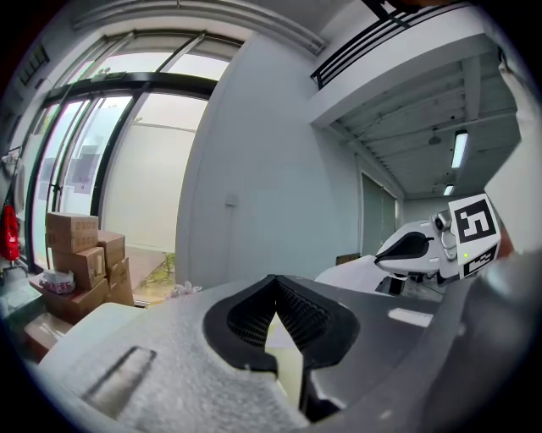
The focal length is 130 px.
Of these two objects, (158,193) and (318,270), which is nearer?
(158,193)

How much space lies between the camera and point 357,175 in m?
1.858

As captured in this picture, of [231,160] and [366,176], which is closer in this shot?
[231,160]

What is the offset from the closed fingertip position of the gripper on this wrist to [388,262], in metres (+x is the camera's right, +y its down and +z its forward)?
(0.180, 0.027, 0.048)

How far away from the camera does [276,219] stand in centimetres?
111.7

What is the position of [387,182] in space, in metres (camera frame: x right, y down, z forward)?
(3.024, -0.822, 2.647)

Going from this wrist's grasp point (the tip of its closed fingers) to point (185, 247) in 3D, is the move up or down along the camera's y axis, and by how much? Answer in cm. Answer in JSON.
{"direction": "down", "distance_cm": 18.4}

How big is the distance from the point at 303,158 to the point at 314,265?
1.172m

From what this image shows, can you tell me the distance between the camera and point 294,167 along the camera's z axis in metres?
1.237

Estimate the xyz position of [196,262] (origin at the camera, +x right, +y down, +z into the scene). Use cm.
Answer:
(-55.1, 35.6, 80.9)

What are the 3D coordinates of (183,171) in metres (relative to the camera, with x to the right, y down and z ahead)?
(-0.847, -0.402, 1.041)

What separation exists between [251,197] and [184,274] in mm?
775

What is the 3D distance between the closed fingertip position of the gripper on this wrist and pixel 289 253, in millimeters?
1109

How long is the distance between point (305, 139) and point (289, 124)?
248mm

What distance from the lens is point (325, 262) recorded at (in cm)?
138.7

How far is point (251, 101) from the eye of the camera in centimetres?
105.5

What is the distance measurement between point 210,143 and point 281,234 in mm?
978

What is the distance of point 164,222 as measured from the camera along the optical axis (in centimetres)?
95.4

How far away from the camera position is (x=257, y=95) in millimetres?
1088

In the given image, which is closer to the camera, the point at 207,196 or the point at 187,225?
the point at 187,225

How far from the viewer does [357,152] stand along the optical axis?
1854 millimetres

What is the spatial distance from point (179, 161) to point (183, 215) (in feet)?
2.106

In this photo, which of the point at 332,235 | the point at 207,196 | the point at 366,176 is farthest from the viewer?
the point at 366,176

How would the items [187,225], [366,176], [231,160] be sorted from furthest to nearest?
[366,176]
[231,160]
[187,225]

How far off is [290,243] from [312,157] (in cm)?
98.5

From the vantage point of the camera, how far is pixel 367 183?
2.335m

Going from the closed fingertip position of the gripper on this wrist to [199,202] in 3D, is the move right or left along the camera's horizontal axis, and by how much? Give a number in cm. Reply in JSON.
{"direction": "left", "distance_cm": 53.2}
